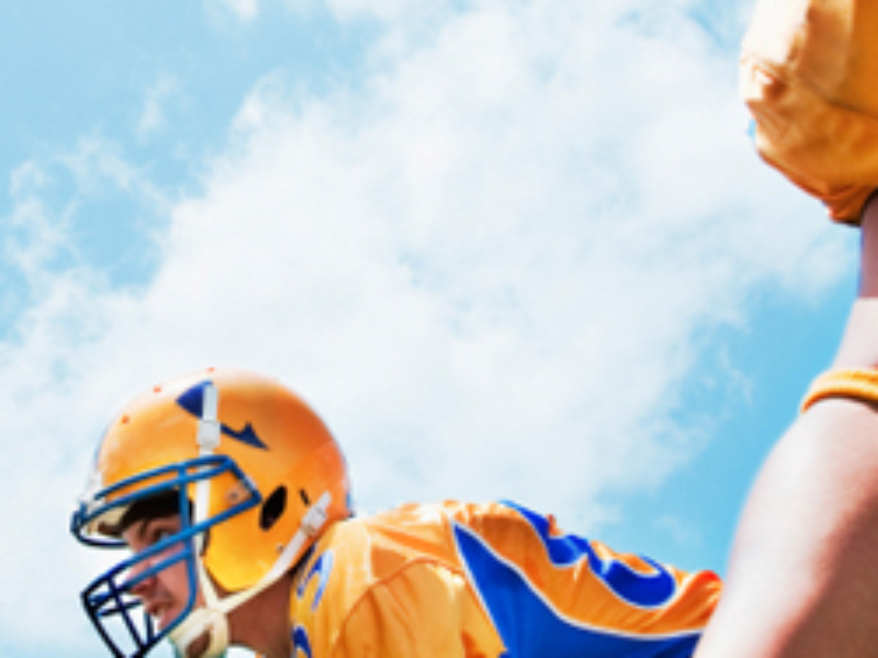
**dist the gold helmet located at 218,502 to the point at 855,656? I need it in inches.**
About 45.3in.

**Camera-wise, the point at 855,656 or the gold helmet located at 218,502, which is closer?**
It looks like the point at 855,656 is nearer.

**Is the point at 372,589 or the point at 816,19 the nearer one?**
I'd say the point at 816,19.

